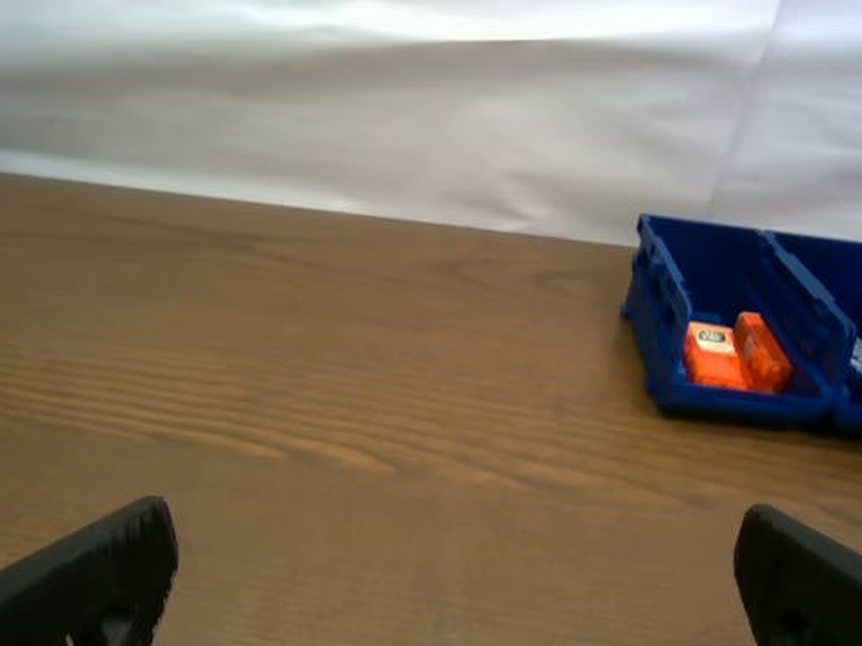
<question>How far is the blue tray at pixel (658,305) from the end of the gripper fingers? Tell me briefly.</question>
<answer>I'd put it at 13.5 inches.</answer>
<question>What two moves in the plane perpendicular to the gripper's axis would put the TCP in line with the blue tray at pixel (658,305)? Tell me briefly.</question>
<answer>You'd move 5.1 inches to the right and 3.7 inches down.</answer>
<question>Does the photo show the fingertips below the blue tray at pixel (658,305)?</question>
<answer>Yes.</answer>
